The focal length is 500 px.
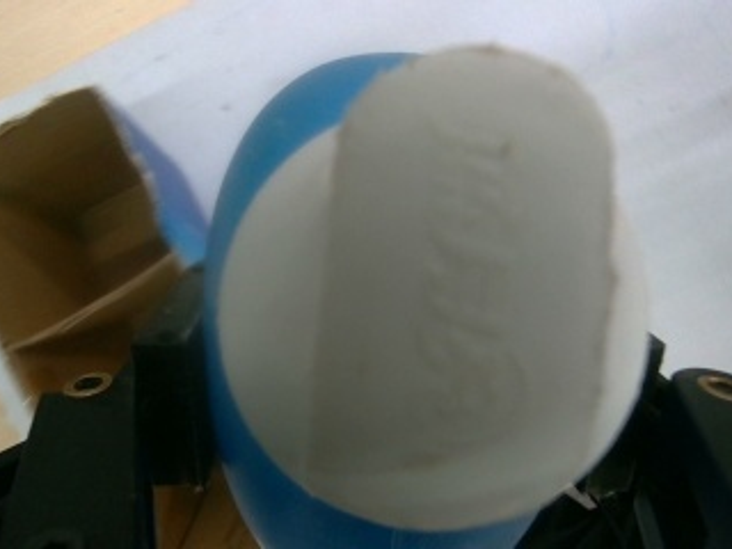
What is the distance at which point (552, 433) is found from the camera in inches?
2.64

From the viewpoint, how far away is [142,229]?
1.213 ft

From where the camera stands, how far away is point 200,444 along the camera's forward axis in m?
0.078

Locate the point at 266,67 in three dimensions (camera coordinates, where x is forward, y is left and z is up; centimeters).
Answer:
(40.4, 8.3, 17.2)

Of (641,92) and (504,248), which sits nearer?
(504,248)

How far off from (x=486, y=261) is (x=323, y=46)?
0.398 m

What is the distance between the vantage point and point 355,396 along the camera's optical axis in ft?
0.209

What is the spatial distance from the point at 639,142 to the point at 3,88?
534 mm

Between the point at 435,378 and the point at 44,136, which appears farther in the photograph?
the point at 44,136

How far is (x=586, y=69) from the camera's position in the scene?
0.436 meters

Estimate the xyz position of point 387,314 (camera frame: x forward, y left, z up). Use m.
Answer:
(0.062, -0.003, -0.005)

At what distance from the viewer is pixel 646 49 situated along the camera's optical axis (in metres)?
0.444

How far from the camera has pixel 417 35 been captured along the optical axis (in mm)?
418

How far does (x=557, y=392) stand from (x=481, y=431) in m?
0.011

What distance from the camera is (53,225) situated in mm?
331

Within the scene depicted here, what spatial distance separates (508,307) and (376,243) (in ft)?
0.059

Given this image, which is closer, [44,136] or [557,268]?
[557,268]

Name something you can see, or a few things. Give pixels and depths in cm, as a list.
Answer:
- bottle (410, 309): 6.2 cm
